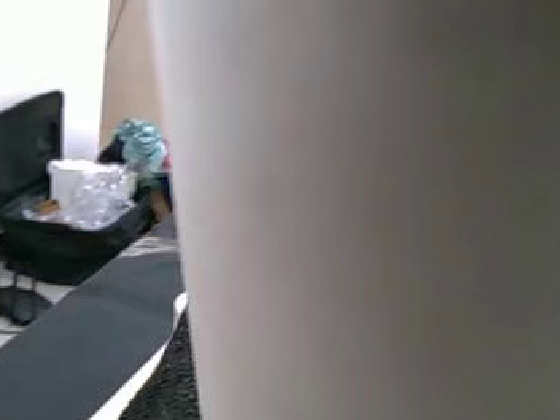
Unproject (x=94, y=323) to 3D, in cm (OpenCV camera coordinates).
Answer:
(-13.3, 8.2, 46.7)

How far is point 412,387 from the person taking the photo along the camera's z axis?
53 mm

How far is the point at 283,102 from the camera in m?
0.053

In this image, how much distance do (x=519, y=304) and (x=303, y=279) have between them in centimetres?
1.8

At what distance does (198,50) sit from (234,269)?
0.76 inches

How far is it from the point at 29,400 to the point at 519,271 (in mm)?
381

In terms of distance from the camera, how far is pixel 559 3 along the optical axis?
4.7cm

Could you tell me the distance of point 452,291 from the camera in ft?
0.169

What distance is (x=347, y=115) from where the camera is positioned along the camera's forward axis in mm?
51

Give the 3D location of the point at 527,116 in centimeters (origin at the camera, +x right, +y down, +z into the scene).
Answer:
(1.9, -0.7, 4.9)

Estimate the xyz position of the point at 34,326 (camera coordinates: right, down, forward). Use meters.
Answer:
(-0.170, 0.082, 0.454)

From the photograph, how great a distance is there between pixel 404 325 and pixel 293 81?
22 millimetres

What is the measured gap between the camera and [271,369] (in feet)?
0.187

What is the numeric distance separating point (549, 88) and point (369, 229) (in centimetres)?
1.8

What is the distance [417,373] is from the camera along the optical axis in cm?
5.3

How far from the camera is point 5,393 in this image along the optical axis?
0.380 meters

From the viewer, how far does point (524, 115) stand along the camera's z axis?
0.159 feet
